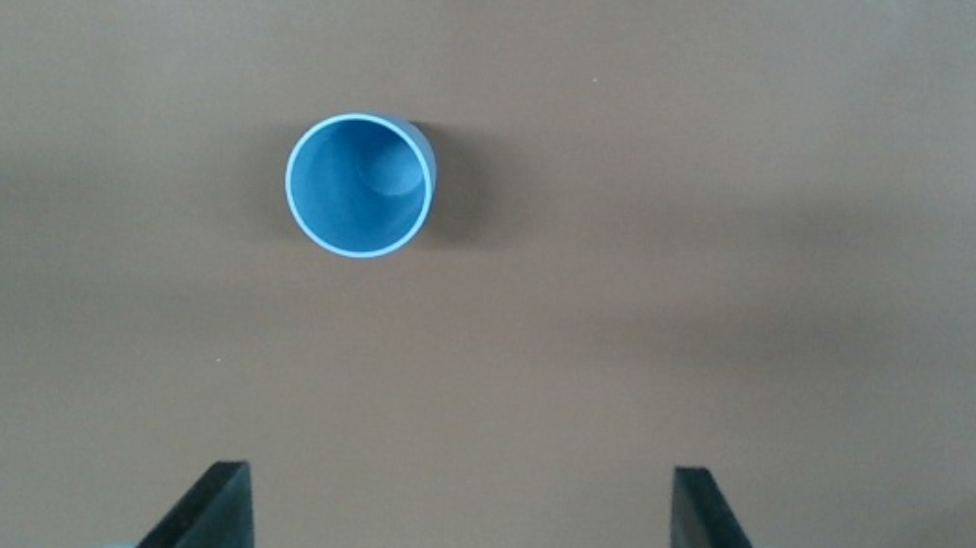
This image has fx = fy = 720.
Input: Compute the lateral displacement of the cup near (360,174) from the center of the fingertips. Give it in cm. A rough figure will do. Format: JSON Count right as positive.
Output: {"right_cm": -9}
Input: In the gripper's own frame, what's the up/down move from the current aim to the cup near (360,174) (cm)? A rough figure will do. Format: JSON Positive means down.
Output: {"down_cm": -5}
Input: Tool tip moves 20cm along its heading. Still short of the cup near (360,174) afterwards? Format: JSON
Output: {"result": true}
